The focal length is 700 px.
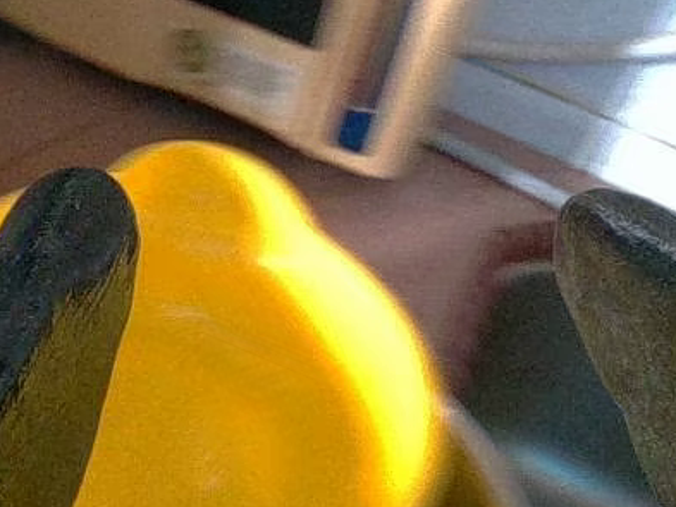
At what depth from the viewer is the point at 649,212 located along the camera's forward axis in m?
0.09

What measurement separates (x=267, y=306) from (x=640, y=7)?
299mm

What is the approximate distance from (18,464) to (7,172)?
0.22 metres

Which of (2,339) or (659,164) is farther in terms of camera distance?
(659,164)

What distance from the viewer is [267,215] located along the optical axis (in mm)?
188

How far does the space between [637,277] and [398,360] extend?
82 mm

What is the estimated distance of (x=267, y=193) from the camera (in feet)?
0.62

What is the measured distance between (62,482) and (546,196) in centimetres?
32.8

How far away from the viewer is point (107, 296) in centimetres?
8.0

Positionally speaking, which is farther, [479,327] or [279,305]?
[479,327]

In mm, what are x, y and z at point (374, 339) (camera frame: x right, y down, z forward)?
(8, 20, 165)

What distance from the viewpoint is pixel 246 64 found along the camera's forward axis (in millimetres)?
280

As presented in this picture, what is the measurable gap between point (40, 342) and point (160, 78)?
0.824 feet

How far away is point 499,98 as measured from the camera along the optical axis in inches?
16.44

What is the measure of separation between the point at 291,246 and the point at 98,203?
100mm

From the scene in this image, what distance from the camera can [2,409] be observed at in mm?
59

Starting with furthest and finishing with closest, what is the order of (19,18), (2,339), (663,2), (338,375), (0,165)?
(663,2)
(19,18)
(0,165)
(338,375)
(2,339)

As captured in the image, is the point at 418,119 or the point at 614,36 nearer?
the point at 418,119

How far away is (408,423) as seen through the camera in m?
0.15

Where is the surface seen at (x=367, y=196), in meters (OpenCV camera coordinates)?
(0.013, -0.026, 0.321)

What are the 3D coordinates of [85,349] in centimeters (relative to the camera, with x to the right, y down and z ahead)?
(-2.7, 1.0, 7.5)

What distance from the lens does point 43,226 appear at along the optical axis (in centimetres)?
7.8

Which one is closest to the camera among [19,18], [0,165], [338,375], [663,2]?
[338,375]
